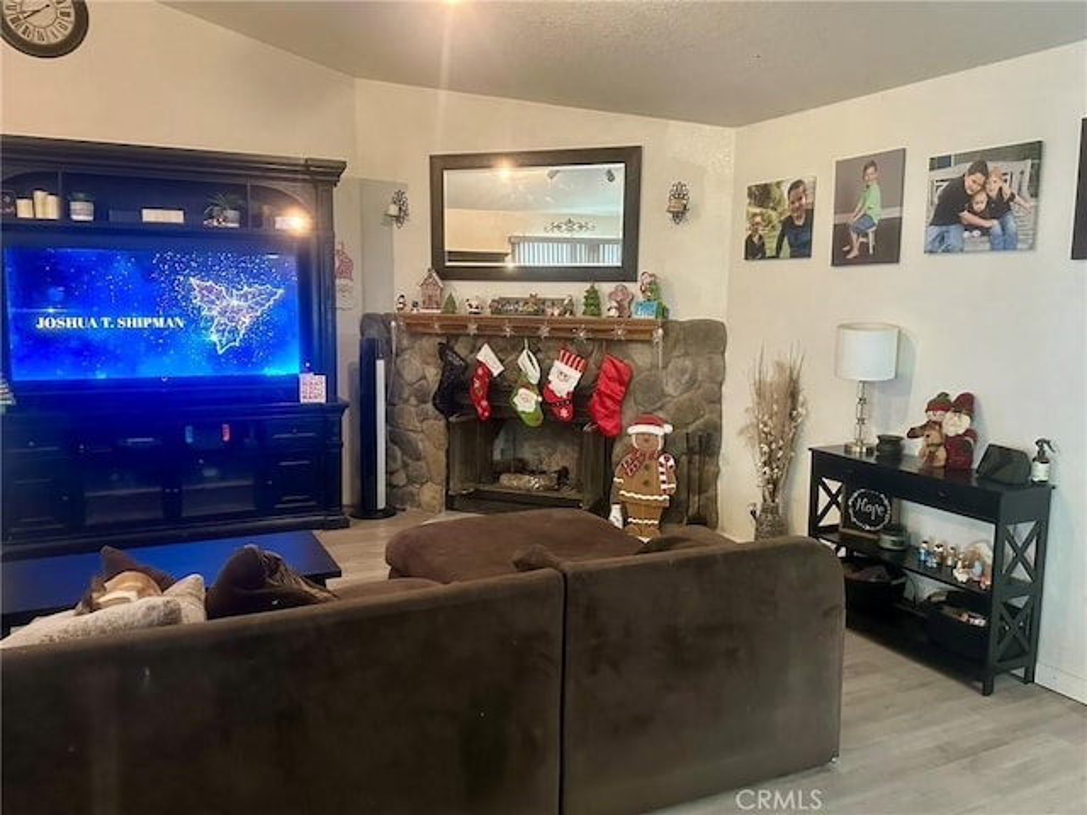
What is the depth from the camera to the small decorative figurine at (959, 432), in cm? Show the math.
Opposite edges: (958, 394), (962, 472)
Actual size parallel to the image plane ≈ 31.3 cm
Size in the image = √((962 − 958)² + (472 − 394)²) = 78 px
Focal length ≈ 810 px
Distance = focal length × actual size / size in the image = 810 × 31.3 / 78 = 325.0 cm
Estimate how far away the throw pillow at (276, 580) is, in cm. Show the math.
Opposite edges: (206, 614), (336, 596)
Actual size parallel to the image plane ≈ 29.7 cm
Size in the image = √((336 − 206)² + (614 − 596)²) = 131 px
Distance = focal length × actual size / size in the image = 810 × 29.7 / 131 = 183.6 cm
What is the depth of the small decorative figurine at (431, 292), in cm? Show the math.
Opposite edges: (431, 267), (431, 311)
Actual size parallel to the image plane ≈ 28.7 cm
Size in the image = 311 − 267 = 44 px
Distance = focal length × actual size / size in the image = 810 × 28.7 / 44 = 528.3 cm
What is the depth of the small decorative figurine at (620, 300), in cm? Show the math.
Opposite edges: (621, 283), (621, 317)
Actual size parallel to the image plane ≈ 20.8 cm
Size in the image = 317 − 283 = 34 px
Distance = focal length × actual size / size in the image = 810 × 20.8 / 34 = 495.5 cm
